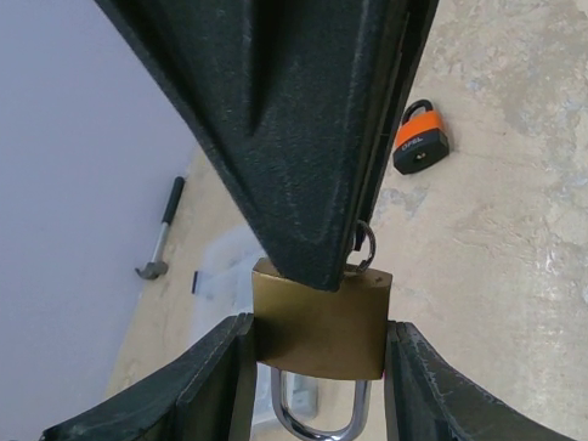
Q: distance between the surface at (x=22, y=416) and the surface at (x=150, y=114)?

roughly 17.0 inches

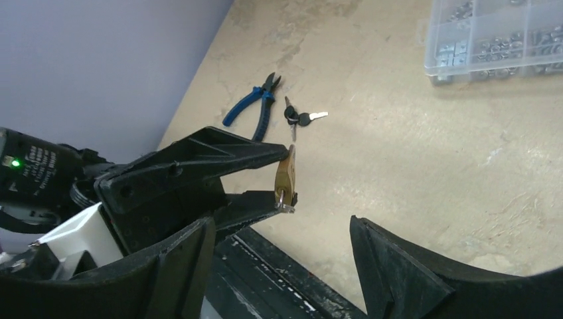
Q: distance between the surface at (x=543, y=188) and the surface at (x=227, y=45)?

roughly 25.8 inches

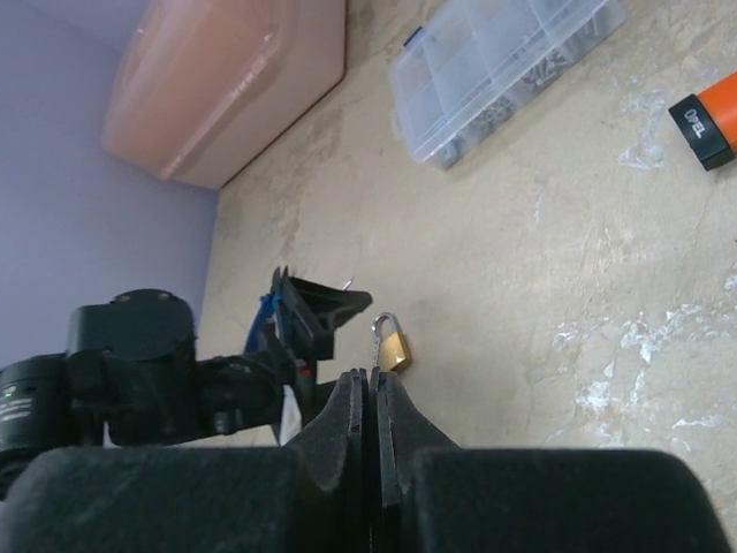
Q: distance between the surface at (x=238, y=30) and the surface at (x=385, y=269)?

roughly 13.3 inches

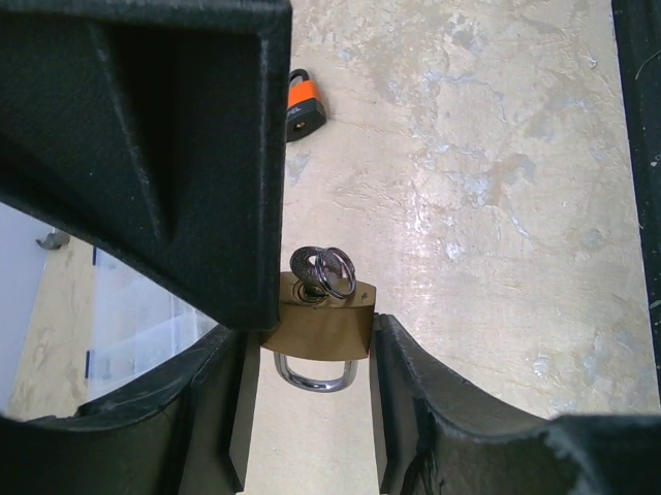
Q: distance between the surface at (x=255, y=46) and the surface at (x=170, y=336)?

roughly 13.5 inches

